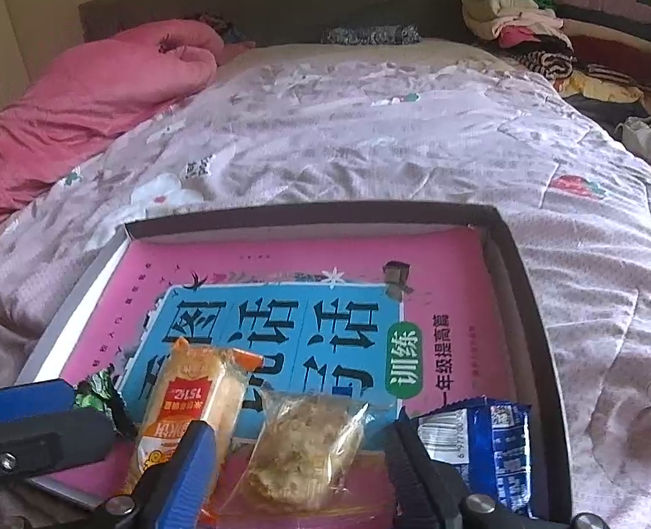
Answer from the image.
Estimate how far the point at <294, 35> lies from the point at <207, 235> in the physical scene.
approximately 70.1 inches
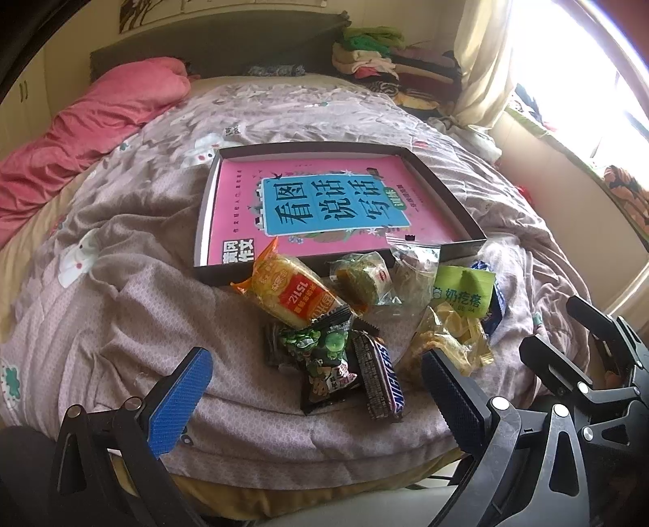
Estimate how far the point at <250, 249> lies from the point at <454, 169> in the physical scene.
approximately 16.6 inches
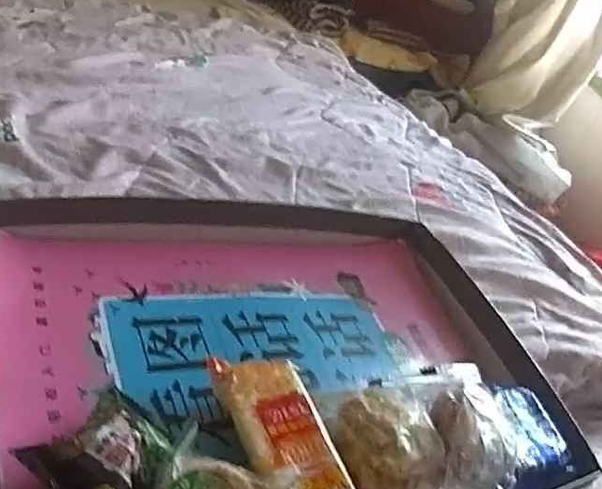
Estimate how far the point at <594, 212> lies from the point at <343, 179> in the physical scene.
approximately 59.9 inches
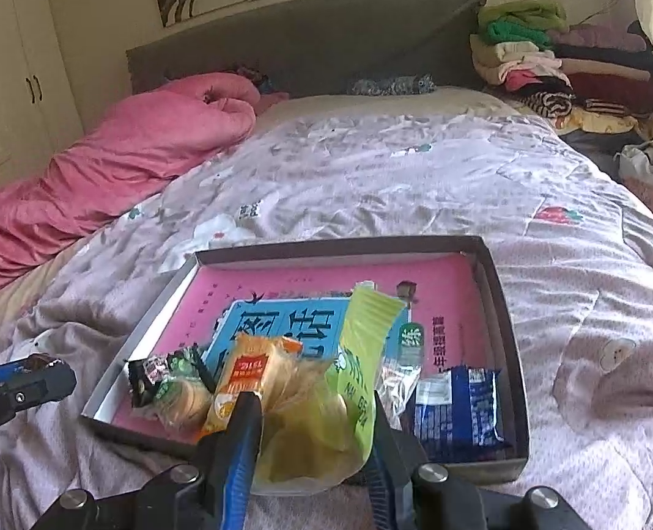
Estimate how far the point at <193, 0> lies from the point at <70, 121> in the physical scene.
approximately 51.8 inches
